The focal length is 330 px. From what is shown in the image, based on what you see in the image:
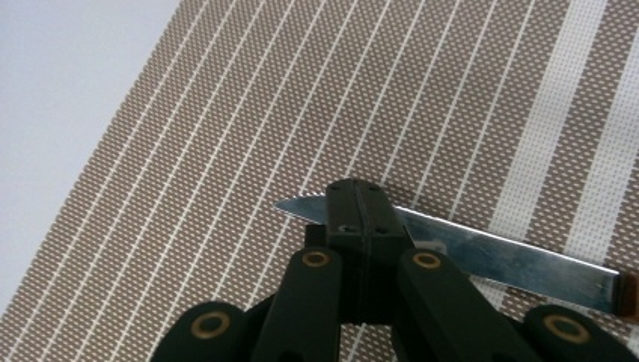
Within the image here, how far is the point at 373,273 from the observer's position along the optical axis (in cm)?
7.4

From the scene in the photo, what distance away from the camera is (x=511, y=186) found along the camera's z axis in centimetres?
10.9

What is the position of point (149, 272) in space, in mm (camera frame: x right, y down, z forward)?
(-63, 34, 122)

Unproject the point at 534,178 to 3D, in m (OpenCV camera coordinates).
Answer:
(0.071, -0.001, 0.108)

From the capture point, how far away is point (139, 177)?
0.132m

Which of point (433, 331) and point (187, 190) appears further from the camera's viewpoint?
point (187, 190)

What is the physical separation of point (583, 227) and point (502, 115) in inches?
1.72

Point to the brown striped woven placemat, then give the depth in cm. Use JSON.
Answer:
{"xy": [226, 151], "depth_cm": 12.8}

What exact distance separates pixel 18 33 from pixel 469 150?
0.703 feet

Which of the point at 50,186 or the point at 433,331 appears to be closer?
the point at 433,331

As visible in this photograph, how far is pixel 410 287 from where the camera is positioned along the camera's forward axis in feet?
0.202

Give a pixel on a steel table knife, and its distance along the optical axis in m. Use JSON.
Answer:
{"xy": [481, 255], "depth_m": 0.085}

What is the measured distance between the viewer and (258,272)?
0.381ft

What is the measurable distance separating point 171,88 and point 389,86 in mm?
91

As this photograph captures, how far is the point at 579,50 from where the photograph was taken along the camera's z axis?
11.5cm

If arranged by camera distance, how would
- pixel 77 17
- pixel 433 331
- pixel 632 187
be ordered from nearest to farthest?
pixel 433 331 → pixel 632 187 → pixel 77 17

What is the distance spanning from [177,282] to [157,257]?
0.013 m

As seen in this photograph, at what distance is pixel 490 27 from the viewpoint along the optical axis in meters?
0.121

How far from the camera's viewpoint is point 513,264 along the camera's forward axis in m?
0.083
